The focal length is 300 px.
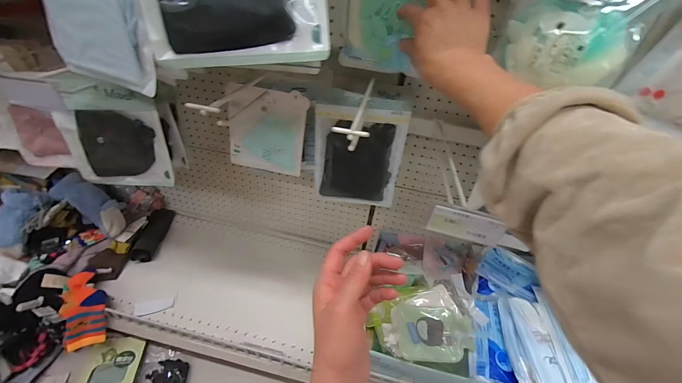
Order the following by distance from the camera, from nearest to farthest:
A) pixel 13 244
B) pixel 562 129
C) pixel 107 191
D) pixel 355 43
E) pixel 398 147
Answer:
1. pixel 562 129
2. pixel 355 43
3. pixel 398 147
4. pixel 13 244
5. pixel 107 191

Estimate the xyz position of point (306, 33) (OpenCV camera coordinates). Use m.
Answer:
(-0.036, -0.161, 0.305)

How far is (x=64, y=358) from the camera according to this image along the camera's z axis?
771mm

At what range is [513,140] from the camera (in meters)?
0.226

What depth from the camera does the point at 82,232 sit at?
2.884 feet

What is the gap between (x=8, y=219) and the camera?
0.781 m

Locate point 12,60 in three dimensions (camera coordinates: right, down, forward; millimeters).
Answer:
(-632, -251, 577)

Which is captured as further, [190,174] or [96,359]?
[190,174]

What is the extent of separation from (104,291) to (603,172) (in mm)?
988

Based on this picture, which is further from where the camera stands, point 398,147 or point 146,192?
point 146,192

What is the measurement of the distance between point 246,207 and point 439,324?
2.213 ft

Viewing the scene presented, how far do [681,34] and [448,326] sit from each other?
601 millimetres

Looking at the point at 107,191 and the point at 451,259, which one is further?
the point at 107,191

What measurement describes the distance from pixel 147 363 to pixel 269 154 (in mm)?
651

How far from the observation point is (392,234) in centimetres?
94.1

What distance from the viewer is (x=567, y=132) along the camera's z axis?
7.96 inches

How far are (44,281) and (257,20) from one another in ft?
2.814

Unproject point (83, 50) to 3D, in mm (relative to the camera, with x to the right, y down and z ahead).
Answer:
(-306, -168, 358)

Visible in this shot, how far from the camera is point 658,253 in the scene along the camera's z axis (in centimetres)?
14.0

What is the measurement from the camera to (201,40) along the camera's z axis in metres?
0.289

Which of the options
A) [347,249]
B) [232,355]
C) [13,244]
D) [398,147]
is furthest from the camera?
[13,244]

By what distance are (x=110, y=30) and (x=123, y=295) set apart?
71.2 cm

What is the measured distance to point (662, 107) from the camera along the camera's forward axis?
334 millimetres
